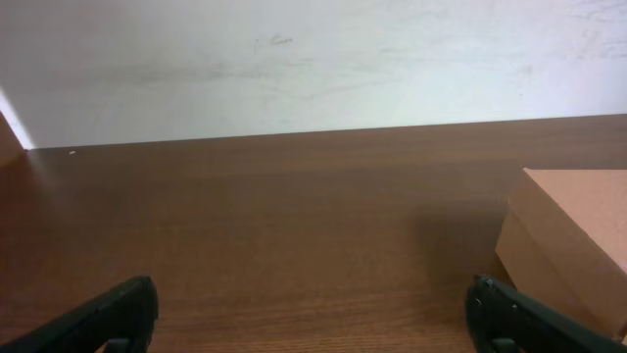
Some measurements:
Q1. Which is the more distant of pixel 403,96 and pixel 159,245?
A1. pixel 403,96

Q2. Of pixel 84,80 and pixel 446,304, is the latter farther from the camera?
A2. No.

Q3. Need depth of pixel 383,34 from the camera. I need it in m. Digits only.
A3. 0.55

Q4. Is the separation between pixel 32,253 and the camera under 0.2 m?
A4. No.

